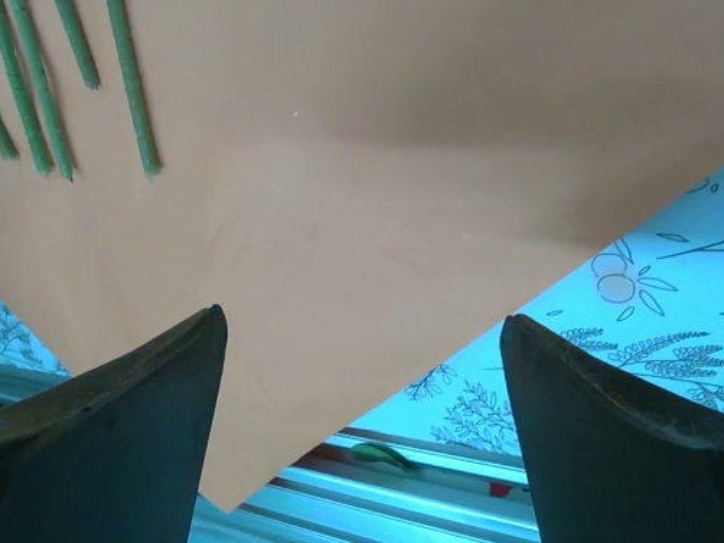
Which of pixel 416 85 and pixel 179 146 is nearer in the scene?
pixel 416 85

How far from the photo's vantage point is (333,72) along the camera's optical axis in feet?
0.578

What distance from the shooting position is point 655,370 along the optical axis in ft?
0.585

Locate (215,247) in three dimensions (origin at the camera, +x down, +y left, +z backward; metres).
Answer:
(-0.010, 0.061, -0.237)

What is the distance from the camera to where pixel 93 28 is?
0.209 m

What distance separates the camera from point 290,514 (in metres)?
0.315

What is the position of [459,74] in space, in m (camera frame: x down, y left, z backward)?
(-0.056, -0.028, -0.160)

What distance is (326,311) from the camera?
0.227 meters

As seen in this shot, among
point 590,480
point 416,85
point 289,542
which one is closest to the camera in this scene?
point 590,480

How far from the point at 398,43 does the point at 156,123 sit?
106mm

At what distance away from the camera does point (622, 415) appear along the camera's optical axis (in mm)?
81

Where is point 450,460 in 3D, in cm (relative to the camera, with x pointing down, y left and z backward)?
(8.3, -3.9, -25.1)

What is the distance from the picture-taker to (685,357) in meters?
0.172

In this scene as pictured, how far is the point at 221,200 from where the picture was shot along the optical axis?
0.732 ft

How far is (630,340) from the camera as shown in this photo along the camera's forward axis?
0.580 ft

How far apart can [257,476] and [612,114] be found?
25.3cm

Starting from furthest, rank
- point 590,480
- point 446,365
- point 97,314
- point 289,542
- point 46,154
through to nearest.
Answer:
point 289,542 > point 97,314 > point 46,154 > point 446,365 > point 590,480

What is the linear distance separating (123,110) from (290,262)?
9.0cm

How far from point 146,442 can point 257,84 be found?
13.0 cm

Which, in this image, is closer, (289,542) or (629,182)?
(629,182)

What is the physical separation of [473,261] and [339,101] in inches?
2.67

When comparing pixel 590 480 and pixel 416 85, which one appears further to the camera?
pixel 416 85

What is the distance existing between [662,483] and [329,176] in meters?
0.147
